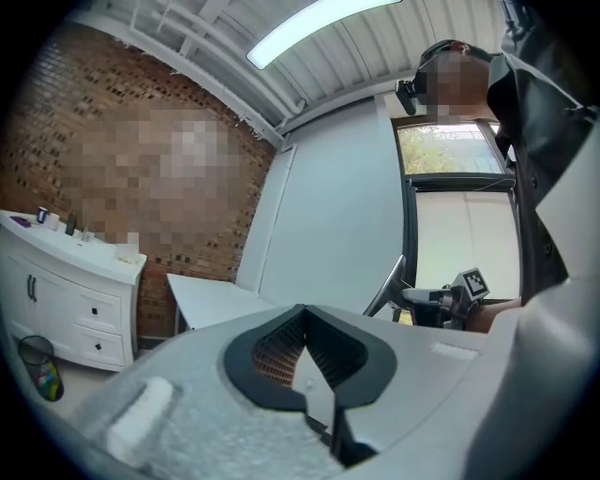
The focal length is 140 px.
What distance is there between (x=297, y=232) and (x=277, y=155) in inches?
48.65

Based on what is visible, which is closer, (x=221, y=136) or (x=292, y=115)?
(x=221, y=136)

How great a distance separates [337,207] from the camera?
0.914m

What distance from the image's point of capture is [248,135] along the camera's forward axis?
136.5 centimetres

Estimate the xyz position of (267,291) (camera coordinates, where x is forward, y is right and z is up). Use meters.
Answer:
(1.043, -0.271, -0.428)

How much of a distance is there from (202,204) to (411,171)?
5.841ft

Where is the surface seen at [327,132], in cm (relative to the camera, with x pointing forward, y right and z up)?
(123.5, 25.4, 104.7)

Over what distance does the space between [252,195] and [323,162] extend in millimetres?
831

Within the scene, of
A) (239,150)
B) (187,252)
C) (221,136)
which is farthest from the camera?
(239,150)

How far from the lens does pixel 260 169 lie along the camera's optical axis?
5.033 feet

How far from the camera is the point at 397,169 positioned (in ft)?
2.240

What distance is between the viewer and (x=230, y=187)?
1.273 metres

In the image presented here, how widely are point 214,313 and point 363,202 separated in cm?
100.0

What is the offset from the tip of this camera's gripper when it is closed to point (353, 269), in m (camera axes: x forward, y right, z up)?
(0.616, 0.268, -0.127)

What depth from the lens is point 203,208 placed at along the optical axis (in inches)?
42.97

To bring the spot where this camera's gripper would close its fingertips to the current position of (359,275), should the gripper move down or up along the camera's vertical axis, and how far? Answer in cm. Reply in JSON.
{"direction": "down", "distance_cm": 15.2}

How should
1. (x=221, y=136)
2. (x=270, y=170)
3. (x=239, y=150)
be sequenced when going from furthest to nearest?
1. (x=270, y=170)
2. (x=239, y=150)
3. (x=221, y=136)

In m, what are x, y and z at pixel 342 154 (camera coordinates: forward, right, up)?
(1.031, 0.324, 0.663)

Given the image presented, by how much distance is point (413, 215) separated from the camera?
79.7 centimetres

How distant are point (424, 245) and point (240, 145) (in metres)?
1.866

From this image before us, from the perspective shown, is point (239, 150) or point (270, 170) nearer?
point (239, 150)

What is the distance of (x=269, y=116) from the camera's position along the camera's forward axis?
1589mm

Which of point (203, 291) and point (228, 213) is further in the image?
point (228, 213)

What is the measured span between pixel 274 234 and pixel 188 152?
1.063 meters

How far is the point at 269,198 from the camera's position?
4.680 ft

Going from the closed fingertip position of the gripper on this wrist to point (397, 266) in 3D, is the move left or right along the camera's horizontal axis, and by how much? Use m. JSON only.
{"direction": "right", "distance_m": 0.217}

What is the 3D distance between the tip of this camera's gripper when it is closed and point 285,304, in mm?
914
